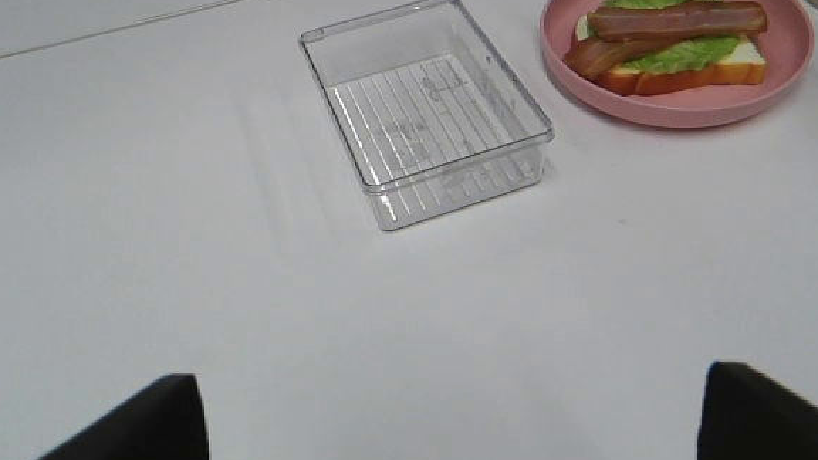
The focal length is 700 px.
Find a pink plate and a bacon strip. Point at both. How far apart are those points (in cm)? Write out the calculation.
Pink plate: pixel (787, 43), depth ≈ 56.2 cm
Bacon strip: pixel (689, 19), depth ≈ 55.1 cm
Gap across the image ≈ 8.3 cm
Depth gap = 56.2 - 55.1 = 1.1 cm
Straight-line distance = sqrt(gap across the image^2 + depth gap^2) = sqrt(8.3^2 + 1.1^2) = 8.4 cm
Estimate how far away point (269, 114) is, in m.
0.567
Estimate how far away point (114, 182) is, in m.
0.524
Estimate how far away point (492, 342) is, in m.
0.415
